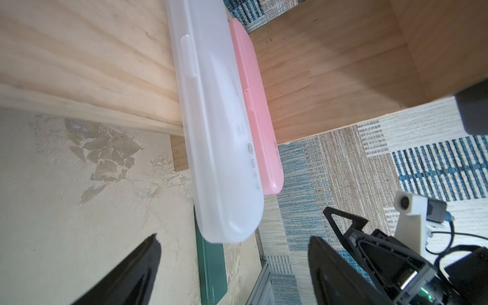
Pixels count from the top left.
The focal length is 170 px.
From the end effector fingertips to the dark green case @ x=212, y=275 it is 348 millimetres.
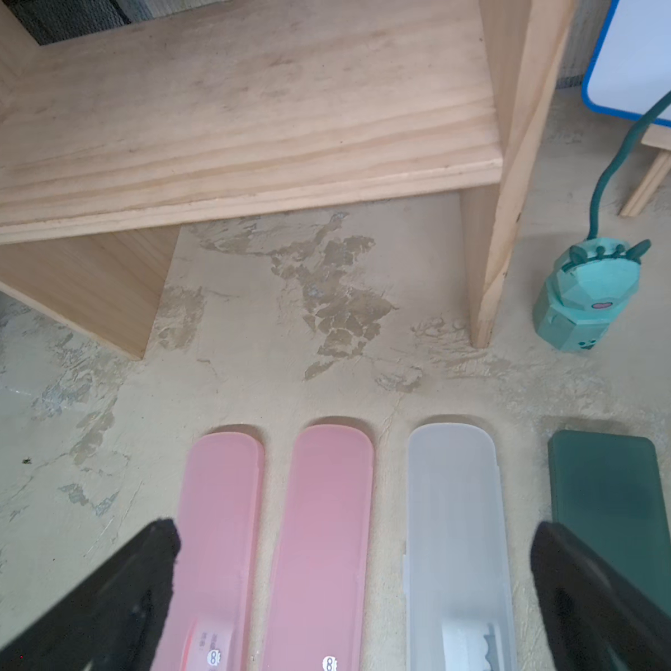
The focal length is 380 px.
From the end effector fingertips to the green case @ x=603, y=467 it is 279 millimetres.
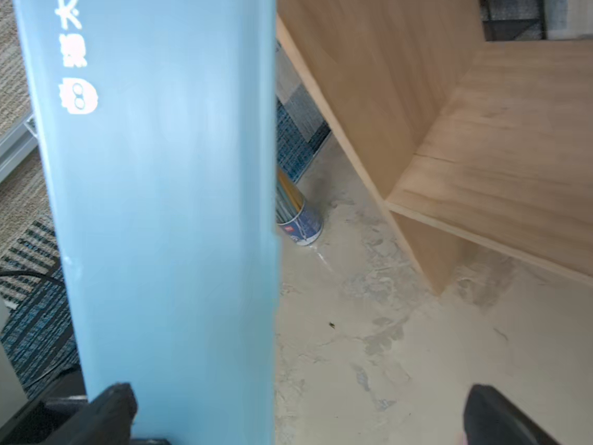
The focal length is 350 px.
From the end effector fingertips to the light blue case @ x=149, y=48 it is 103 millimetres.
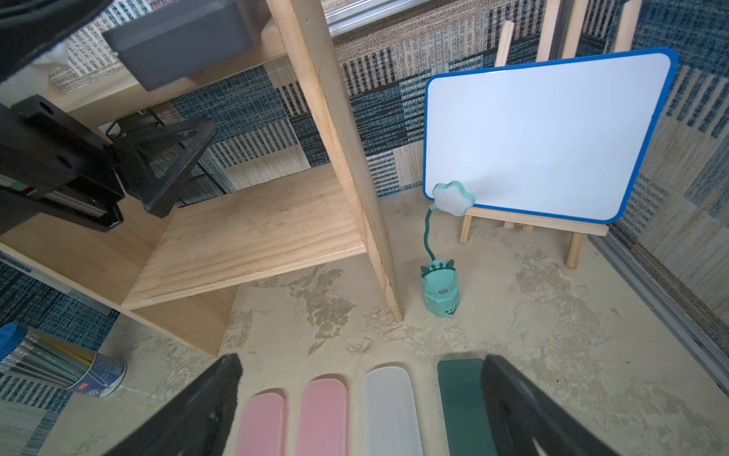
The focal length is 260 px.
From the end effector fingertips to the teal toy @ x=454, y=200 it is 250 millimetres.
